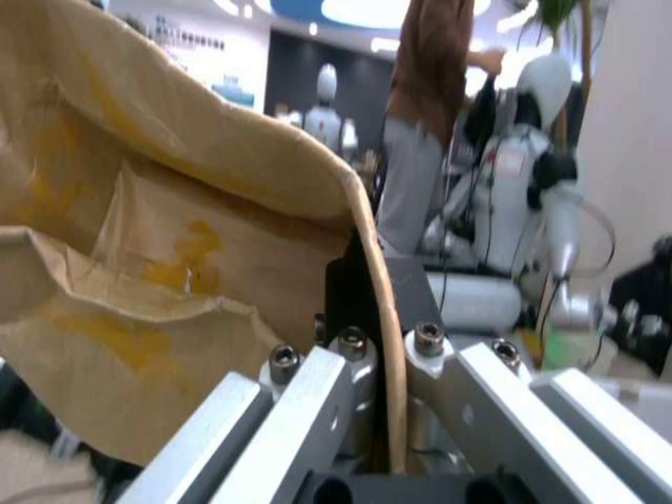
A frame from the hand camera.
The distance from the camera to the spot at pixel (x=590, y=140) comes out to 176 cm.
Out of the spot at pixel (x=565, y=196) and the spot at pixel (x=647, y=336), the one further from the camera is the spot at pixel (x=647, y=336).
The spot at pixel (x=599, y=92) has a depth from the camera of 173 cm.
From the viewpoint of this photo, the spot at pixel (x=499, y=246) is 122 cm away.
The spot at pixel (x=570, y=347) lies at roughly 115 cm from the camera.
